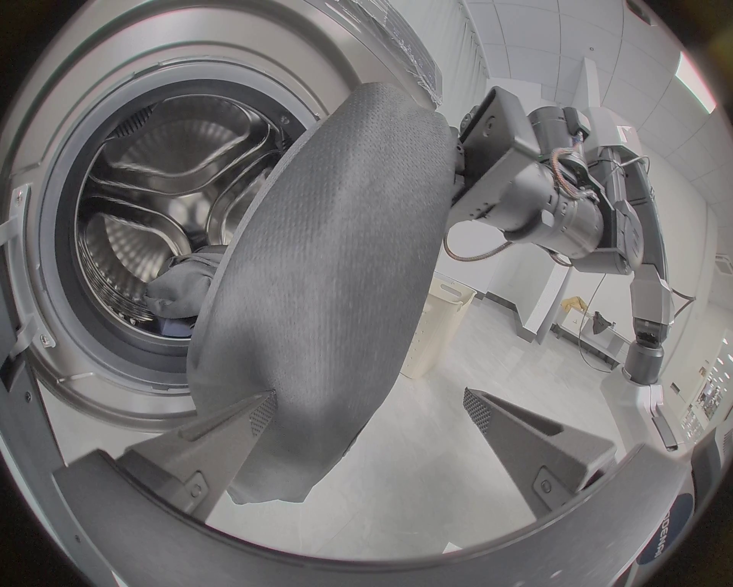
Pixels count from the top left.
From the viewpoint of this shot, is point column 520, row 302 under 70 cm away?
=> no
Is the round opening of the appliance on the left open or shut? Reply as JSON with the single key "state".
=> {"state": "open"}
Tell me which of point column 427, row 438 and point column 292, row 124 is more distant from the lens.
=> My answer is point column 427, row 438.
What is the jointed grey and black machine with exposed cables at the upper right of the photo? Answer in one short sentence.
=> It is a robot arm.
Say the depth of the basket near column 439, row 321.
=> The basket near column 439, row 321 sits about 60.5 cm away.
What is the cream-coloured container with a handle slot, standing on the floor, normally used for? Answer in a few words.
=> Holding laundry or other items
What depth does the camera see point column 279, row 367 at?
=> It's about 9.0 cm away.
